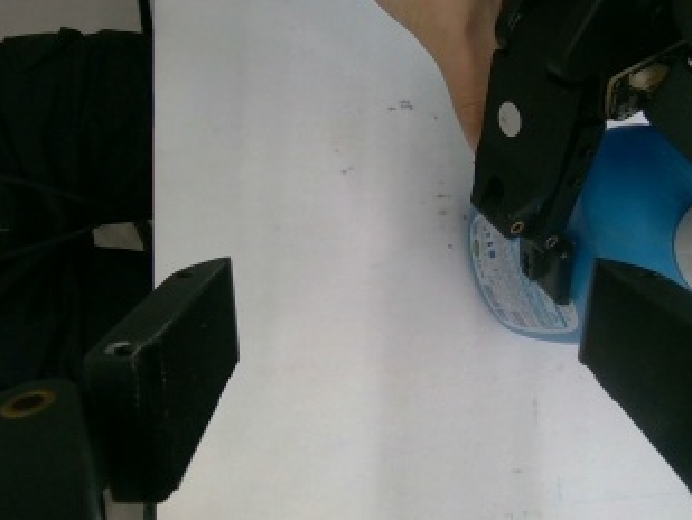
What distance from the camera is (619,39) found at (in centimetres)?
11.1

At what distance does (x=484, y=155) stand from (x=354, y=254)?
0.532 feet

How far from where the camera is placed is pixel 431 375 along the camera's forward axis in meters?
0.306

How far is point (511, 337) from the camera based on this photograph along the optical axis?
308mm

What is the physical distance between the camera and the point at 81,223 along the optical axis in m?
0.433

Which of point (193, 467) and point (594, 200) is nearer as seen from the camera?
point (594, 200)

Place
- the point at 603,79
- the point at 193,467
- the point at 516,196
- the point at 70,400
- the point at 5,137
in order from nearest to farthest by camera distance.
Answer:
the point at 70,400 → the point at 603,79 → the point at 516,196 → the point at 193,467 → the point at 5,137

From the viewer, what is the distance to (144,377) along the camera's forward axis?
0.216ft

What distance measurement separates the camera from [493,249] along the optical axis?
246mm

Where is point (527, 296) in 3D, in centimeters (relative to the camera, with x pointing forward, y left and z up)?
(22.6, -8.6, -1.7)

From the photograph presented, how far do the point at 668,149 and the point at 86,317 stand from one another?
42.6 centimetres

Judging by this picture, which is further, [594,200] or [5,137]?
[5,137]

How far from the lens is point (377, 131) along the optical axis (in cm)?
31.7

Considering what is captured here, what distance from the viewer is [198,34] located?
32.1cm

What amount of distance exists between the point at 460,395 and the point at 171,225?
212 millimetres

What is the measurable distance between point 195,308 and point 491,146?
0.110 meters

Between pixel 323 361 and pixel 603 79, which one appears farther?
pixel 323 361

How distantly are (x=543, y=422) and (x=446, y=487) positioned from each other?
0.073 meters

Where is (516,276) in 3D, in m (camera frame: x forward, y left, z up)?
(0.231, -0.082, -0.008)

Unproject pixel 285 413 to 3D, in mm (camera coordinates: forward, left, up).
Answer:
(303, 37, -95)

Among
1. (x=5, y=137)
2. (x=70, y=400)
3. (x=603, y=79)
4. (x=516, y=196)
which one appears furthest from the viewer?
(x=5, y=137)

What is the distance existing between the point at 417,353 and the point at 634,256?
173 mm

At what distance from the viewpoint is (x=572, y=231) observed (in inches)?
6.76
